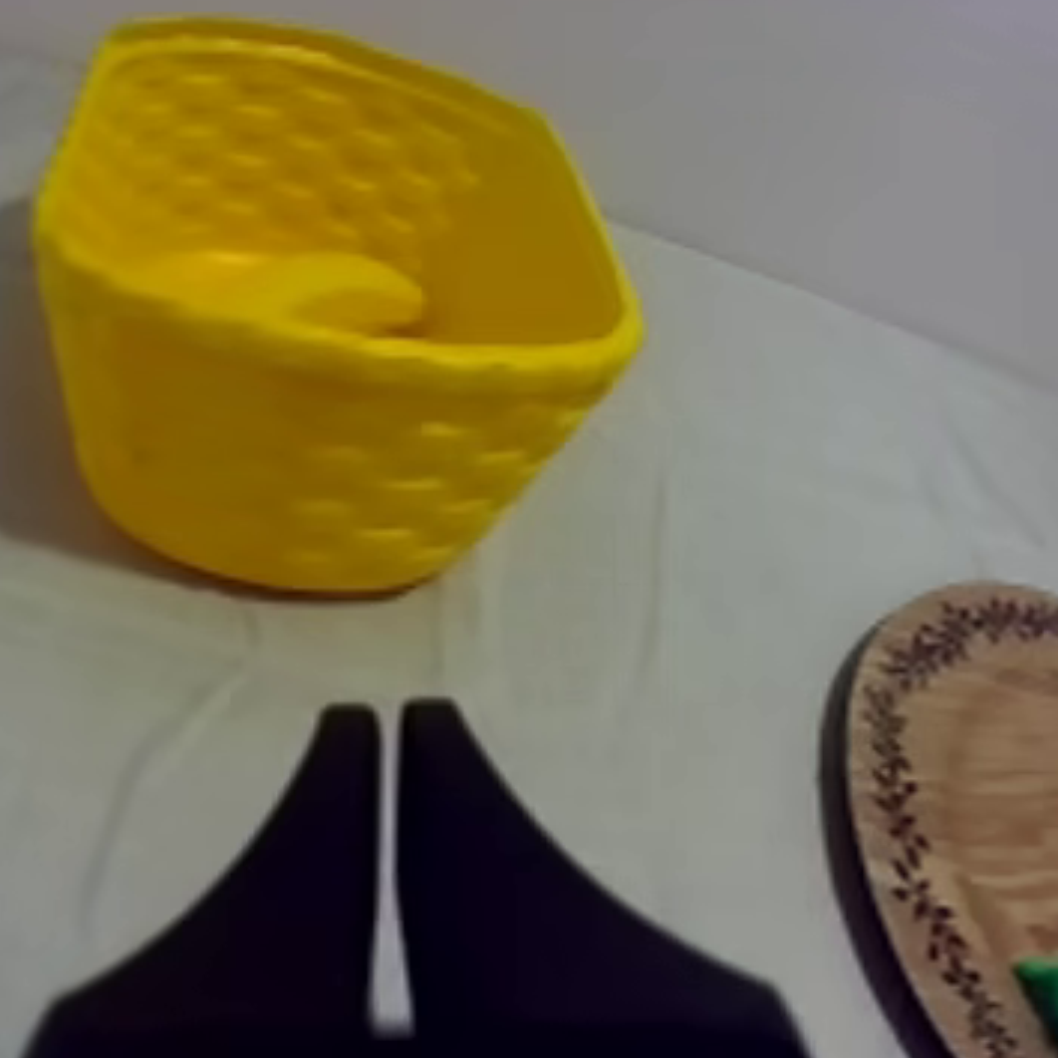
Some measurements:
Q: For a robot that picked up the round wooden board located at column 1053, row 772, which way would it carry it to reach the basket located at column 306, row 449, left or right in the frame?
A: Left.
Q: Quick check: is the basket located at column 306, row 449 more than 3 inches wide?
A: Yes.
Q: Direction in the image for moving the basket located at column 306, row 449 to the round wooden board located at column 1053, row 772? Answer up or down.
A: Down.
